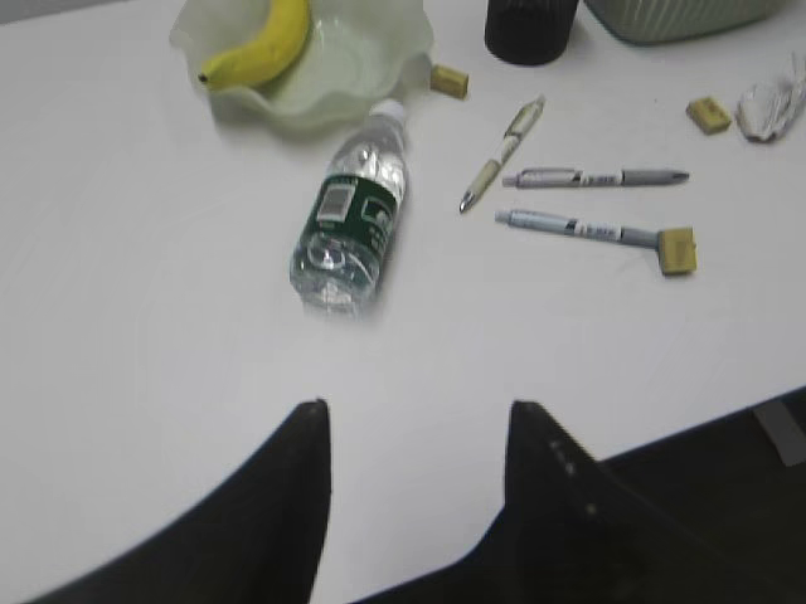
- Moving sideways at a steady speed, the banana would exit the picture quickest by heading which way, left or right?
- Left
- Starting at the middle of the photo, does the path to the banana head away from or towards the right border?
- Away from
